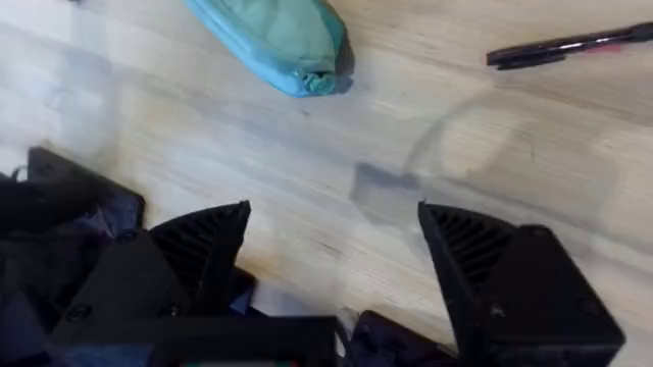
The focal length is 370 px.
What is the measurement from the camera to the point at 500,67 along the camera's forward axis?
292 millimetres

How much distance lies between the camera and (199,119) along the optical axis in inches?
16.34

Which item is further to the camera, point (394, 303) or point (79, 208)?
point (79, 208)

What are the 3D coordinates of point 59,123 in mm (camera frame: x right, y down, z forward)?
(-364, -73, 500)

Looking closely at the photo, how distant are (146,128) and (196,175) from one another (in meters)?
0.087

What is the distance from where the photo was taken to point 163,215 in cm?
46.3

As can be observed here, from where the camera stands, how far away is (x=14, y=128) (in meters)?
0.537

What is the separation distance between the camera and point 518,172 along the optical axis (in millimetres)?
306

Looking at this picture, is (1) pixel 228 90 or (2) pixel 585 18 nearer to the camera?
(2) pixel 585 18

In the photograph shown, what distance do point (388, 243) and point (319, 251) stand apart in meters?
0.075

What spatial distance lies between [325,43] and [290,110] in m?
0.092

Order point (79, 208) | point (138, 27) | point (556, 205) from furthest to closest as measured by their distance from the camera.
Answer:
point (79, 208) → point (138, 27) → point (556, 205)

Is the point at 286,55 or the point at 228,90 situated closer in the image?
the point at 286,55

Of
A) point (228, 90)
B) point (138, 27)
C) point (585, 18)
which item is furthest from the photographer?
point (138, 27)

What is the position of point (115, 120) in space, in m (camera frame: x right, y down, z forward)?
(-0.266, -0.071, 0.461)

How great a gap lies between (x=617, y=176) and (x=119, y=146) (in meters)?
0.518

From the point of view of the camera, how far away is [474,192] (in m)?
0.322

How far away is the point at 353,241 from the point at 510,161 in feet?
0.529

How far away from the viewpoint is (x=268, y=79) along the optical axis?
1.006 feet

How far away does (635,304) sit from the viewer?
0.294 m

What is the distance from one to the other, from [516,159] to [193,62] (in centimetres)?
33.5

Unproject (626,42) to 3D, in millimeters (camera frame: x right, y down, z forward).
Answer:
(208, -96, 262)

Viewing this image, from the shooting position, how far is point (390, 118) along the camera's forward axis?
0.337m
